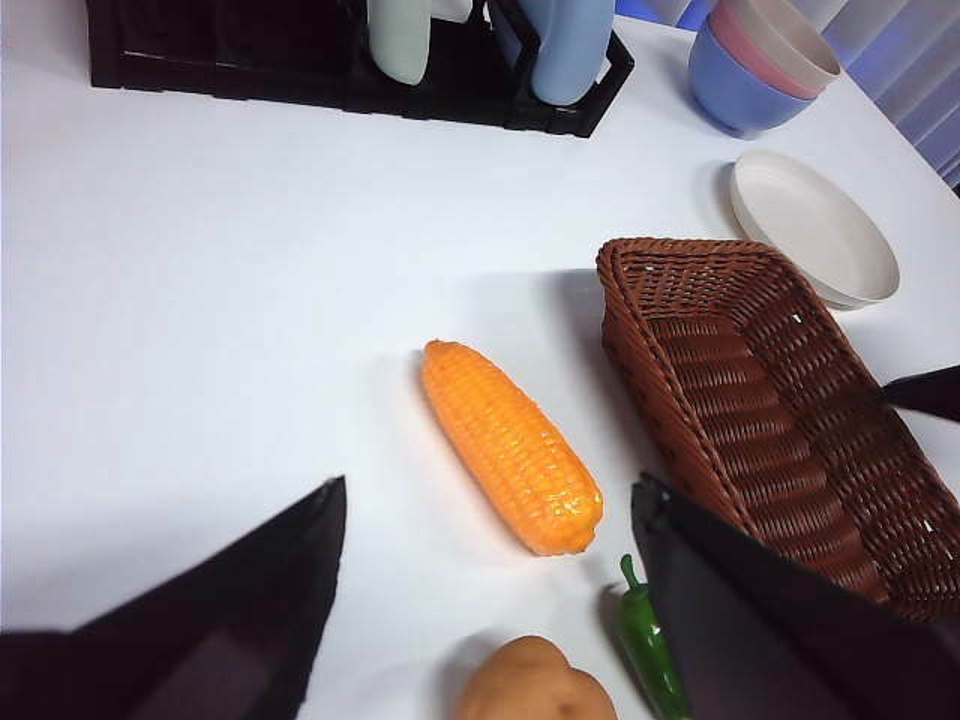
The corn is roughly 4.9 centimeters across.
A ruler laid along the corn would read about 13.9 centimeters.
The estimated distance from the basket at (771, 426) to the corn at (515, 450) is 22.9 centimeters.
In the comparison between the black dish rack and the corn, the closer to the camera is the corn.
